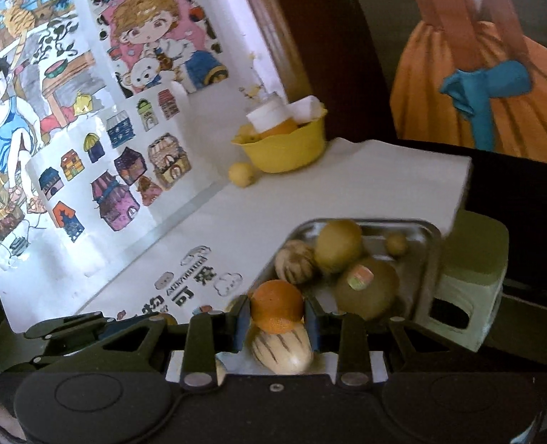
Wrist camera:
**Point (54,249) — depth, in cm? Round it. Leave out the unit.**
38

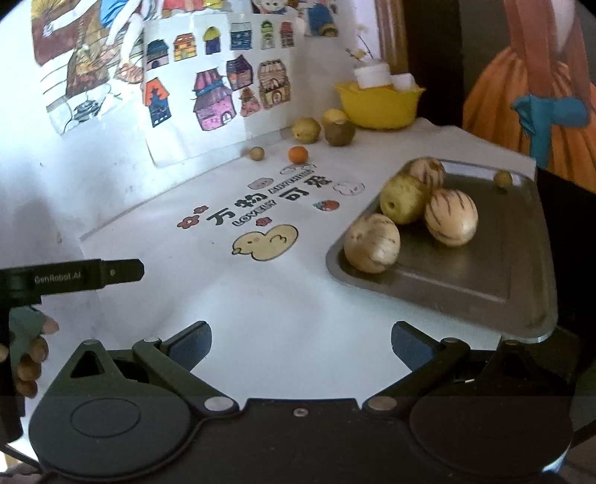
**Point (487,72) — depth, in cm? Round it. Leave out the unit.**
54

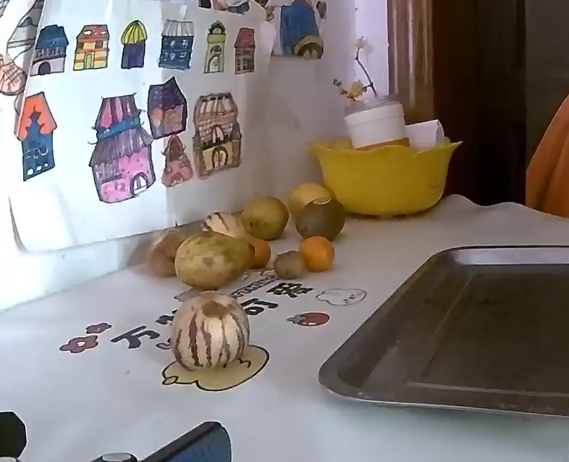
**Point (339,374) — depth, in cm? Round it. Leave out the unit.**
28

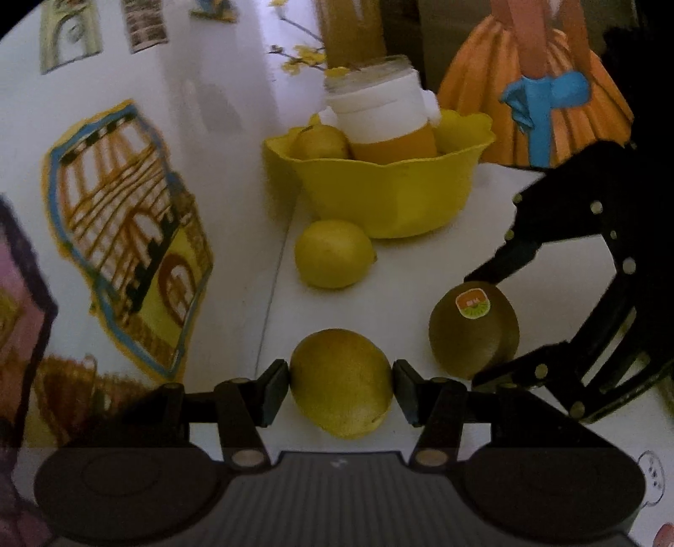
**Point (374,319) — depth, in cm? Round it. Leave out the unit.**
23

